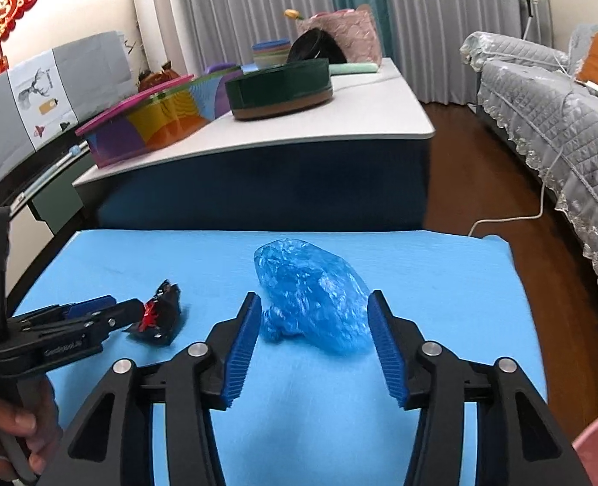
[request] The spot at pixel column 141, row 288 — depth in meters? No need to be exact.
[reply] about 0.26 m
[request] Tell me how far into the scene the spot at pixel column 446, row 200 sits, measured from the camera. Report lengths in meters. No need to be exact.
[reply] about 0.78 m
[request] Depth estimate for the spot at pixel column 385, row 431, please. Report lengths in meters. No need to be exact.
[reply] about 0.12 m
[request] Not the pixel distance, the real one: how far is the spot at pixel column 367, row 124 from the spot at pixel column 524, row 252 in meters? No need to be exact.
[reply] about 0.65 m
[request] how far is it the spot at pixel column 385, row 431 to the spot at pixel column 446, row 200
Report lengths in meters. No need to be exact.
[reply] about 0.83 m
[request] the camera and the spot at pixel column 171, row 36 less than 2.7 m apart? Yes or no?
[reply] yes
[request] Work out how far the spot at pixel column 489, row 152 is from the spot at pixel column 141, row 288. Report lengths in meters. No need to be exact.
[reply] about 1.37 m
